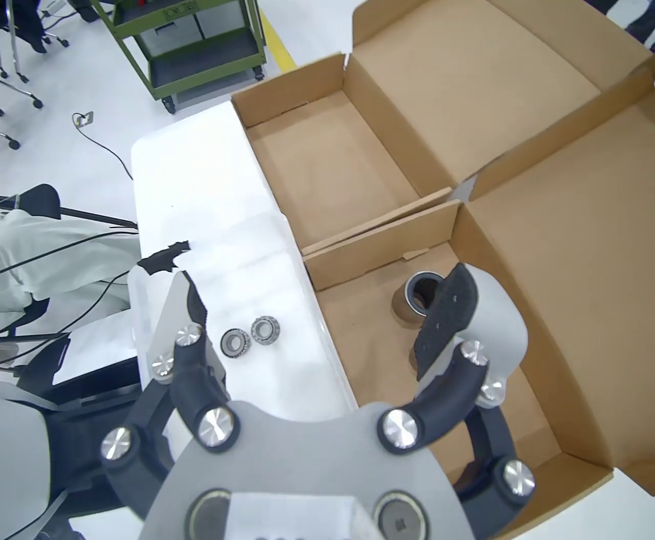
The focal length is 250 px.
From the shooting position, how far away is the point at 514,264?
0.828 feet

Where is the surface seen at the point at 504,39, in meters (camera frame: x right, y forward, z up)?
(0.260, 0.301, 0.307)

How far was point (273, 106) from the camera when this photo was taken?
1.433 feet

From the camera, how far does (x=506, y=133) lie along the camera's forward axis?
11.29 inches

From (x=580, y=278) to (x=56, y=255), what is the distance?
0.89 m

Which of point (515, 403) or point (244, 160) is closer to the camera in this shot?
point (515, 403)

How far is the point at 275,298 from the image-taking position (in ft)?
1.14

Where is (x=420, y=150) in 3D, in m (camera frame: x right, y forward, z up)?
(0.142, 0.334, 0.153)

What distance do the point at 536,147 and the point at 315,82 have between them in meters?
0.37

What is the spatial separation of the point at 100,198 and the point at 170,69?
0.80 m

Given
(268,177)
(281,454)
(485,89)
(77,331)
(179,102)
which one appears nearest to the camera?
(281,454)

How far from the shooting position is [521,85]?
0.942 feet

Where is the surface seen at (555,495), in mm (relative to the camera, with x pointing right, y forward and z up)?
(230, 196, -226)

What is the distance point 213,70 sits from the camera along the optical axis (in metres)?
1.24

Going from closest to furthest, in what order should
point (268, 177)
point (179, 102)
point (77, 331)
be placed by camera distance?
1. point (268, 177)
2. point (77, 331)
3. point (179, 102)

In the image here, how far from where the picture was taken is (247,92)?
1.310 feet

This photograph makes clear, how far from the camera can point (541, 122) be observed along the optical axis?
27.3 cm

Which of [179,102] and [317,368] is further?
[179,102]

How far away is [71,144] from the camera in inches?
53.98

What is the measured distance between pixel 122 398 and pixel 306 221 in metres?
0.67

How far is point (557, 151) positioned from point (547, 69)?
0.15 meters

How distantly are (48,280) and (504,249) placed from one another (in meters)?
0.85
